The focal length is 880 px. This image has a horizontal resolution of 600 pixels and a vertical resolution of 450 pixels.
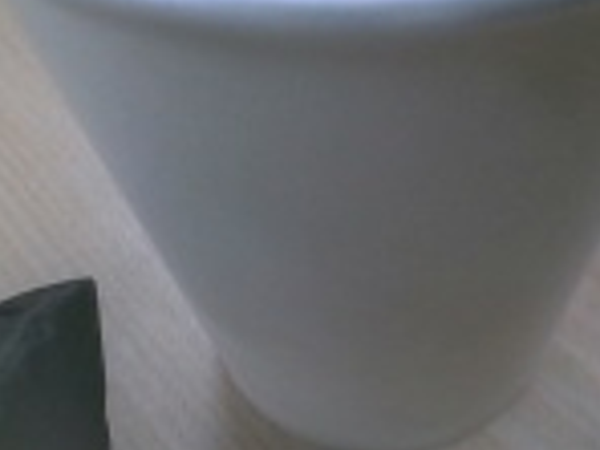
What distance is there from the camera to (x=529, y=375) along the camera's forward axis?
12.3 cm

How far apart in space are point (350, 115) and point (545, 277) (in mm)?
45

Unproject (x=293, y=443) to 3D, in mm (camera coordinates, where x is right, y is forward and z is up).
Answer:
(-1, 129, -32)

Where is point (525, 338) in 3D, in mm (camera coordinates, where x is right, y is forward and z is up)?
(27, 105, -14)

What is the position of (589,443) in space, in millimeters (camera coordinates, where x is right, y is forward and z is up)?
(42, 124, -32)

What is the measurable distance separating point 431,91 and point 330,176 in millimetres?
19

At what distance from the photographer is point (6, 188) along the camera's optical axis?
0.164 meters

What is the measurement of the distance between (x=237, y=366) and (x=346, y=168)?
0.061 meters

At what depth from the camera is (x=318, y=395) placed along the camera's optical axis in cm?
11.1

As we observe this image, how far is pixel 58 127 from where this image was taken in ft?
0.566

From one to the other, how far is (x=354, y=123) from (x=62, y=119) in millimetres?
130

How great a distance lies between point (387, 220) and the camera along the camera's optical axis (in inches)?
2.81

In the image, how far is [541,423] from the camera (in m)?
0.127

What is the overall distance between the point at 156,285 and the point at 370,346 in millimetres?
63

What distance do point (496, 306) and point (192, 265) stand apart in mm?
32

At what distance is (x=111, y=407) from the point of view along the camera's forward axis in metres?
0.135

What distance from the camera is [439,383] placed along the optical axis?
10.5 cm

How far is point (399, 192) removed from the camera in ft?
0.223
